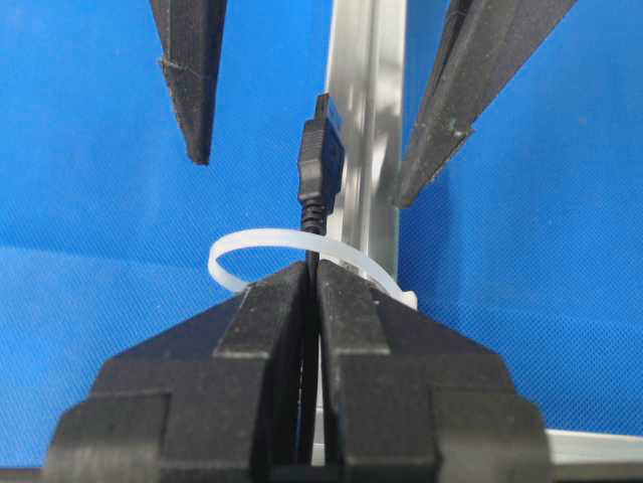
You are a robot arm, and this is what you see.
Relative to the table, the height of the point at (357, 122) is 2.4 cm.
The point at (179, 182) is 0.0 cm above the table.
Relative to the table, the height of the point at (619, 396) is 0.0 cm.
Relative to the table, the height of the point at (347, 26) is 2.7 cm.
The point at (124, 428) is 16.0 cm above the table.
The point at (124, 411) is 15.9 cm above the table.
